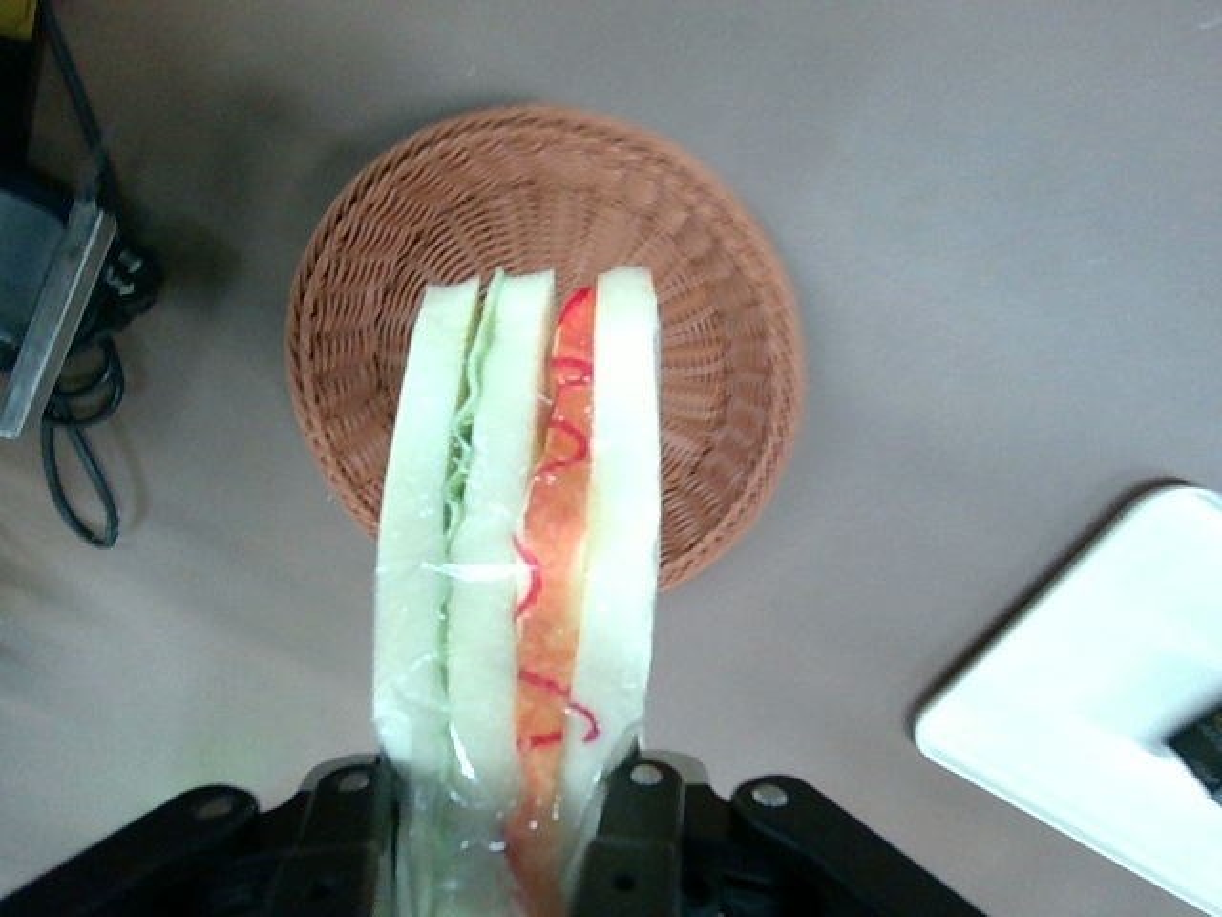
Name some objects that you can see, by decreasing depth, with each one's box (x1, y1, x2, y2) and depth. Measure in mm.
white tray: [915, 487, 1222, 915]; 543 mm
black coiled cable: [42, 338, 124, 548]; 492 mm
brown wicker basket: [286, 105, 804, 588]; 414 mm
grey metal device: [0, 201, 116, 439]; 386 mm

